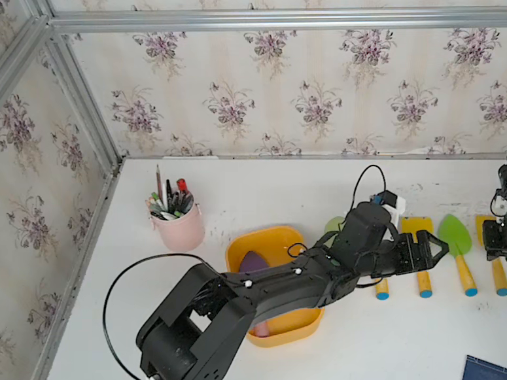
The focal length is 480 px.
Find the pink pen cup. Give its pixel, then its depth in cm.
(174, 214), 95.8 cm
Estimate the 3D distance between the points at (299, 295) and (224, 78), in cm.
65.1
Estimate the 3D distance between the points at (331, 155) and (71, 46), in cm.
64.6
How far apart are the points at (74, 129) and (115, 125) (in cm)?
10.1
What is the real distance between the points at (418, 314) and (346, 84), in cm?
54.2
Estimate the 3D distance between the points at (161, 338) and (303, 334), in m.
0.403
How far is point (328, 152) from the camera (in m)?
1.262
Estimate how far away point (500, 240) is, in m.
0.917
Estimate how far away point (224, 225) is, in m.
1.097
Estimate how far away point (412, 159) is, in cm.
126.0
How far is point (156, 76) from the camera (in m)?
1.088
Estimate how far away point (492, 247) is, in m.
0.916
